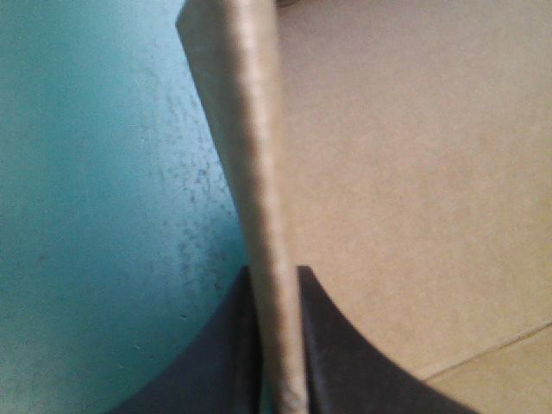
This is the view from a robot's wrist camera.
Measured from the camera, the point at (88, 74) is 303 millimetres away.
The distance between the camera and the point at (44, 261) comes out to 264 millimetres.
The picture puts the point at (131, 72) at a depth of 309 millimetres.
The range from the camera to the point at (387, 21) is 182 millimetres.
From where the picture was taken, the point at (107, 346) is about 255 millimetres away.
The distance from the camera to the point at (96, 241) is 271 millimetres.
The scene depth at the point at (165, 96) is 308 millimetres.
